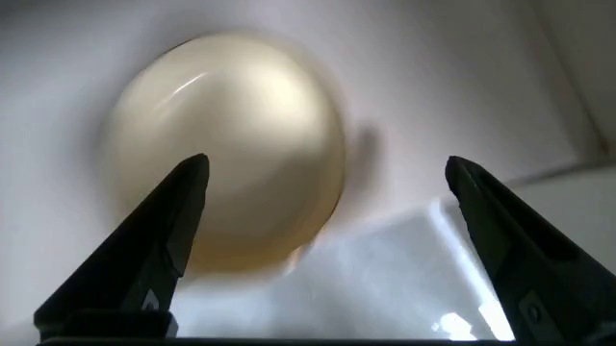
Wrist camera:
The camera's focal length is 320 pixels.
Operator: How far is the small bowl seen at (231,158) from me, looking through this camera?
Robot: 20.8 cm
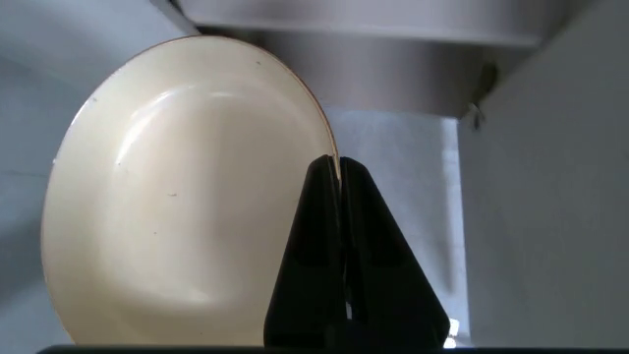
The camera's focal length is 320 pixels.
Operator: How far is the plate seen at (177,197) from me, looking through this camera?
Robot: 16.7 cm
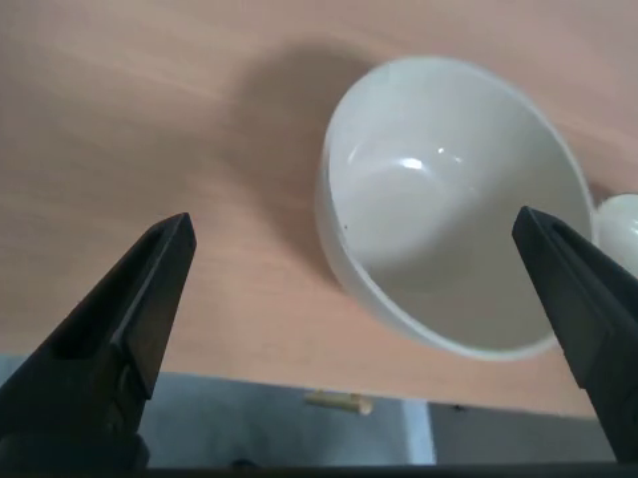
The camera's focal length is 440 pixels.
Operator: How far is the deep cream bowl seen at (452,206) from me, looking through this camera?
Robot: 25.2 cm
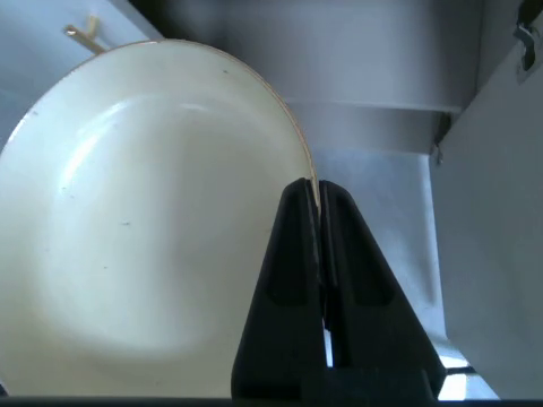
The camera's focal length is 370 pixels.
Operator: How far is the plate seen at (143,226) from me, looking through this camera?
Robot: 17.1 cm
